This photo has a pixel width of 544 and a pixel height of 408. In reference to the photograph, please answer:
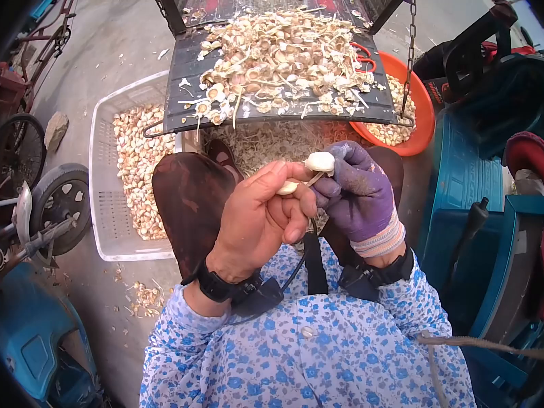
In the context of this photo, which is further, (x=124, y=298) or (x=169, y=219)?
(x=124, y=298)

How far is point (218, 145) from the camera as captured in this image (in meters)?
0.76

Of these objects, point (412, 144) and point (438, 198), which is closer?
point (438, 198)

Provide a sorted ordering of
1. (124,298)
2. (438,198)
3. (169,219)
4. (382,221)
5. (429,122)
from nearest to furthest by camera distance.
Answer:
(382,221), (169,219), (438,198), (429,122), (124,298)

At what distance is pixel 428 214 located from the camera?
58.0cm

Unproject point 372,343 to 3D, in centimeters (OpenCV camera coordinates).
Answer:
(11.8, 16.6, 18.7)

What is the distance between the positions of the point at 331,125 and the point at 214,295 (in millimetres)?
795

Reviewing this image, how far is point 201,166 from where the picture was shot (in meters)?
0.36

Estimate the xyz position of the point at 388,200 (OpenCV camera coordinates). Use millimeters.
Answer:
(118, -4, 189)

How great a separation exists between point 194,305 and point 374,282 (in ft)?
0.75

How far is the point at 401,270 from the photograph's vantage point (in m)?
0.21

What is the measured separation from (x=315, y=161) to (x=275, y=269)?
222 mm

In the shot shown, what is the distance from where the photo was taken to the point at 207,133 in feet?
2.52

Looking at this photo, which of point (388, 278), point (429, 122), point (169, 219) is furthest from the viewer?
point (429, 122)

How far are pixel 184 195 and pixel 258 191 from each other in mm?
184

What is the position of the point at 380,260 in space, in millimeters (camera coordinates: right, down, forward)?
(132, 70, 225)

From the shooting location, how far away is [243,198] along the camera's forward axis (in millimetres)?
190

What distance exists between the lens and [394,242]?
0.20 metres

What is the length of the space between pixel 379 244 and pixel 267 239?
0.13 meters

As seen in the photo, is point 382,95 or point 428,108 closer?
point 382,95

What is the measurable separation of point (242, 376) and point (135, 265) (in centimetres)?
88.7

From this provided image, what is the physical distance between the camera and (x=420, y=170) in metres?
0.84

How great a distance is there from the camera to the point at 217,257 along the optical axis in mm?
204
